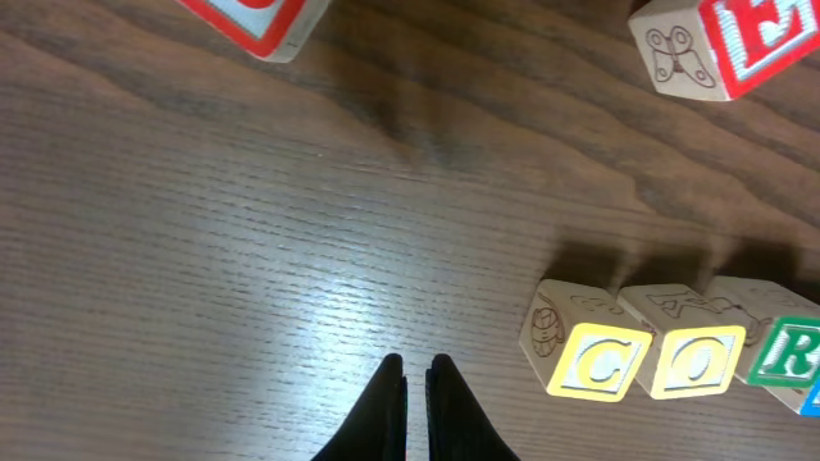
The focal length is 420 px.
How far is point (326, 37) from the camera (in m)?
0.123
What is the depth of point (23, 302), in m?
0.142
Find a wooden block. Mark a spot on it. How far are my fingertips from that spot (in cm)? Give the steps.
Where the fingertips would meet: pixel (408, 378), depth ≈ 9.5 cm
Wooden block: pixel (582, 339), depth ≈ 13.5 cm
Forward = object depth - fingertip depth = 13.5 - 9.5 = 4.0 cm
Right of the fingertips ≈ 5.6 cm
Down from the fingertips ≈ 0.2 cm
Distance = sqrt(forward^2 + right^2 + down^2) = sqrt(4.0^2 + 5.6^2 + 0.2^2) = 6.9 cm
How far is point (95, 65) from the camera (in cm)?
11.9
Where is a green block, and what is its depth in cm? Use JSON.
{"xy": [787, 365], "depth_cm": 15.1}
